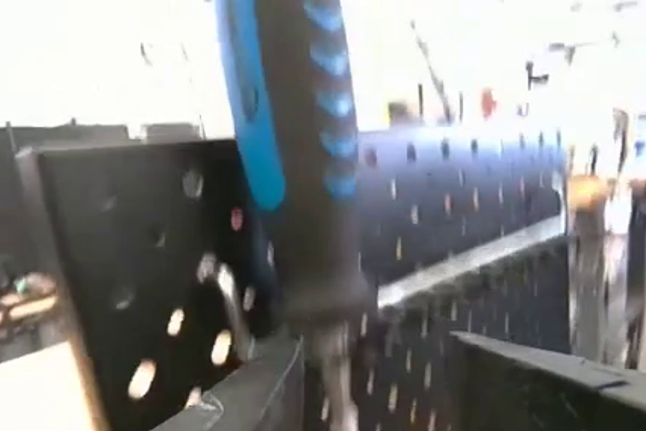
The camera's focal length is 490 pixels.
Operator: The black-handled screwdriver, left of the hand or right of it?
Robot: My answer: left.
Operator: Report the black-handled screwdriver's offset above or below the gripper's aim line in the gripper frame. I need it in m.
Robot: Should be 0.070 meters up.
